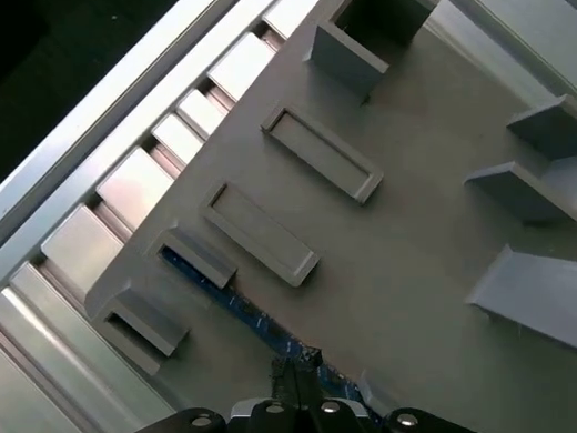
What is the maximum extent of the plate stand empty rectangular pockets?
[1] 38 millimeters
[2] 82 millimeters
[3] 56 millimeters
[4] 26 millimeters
[3] 56 millimeters
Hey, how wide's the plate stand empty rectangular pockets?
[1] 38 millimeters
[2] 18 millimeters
[2] 18 millimeters
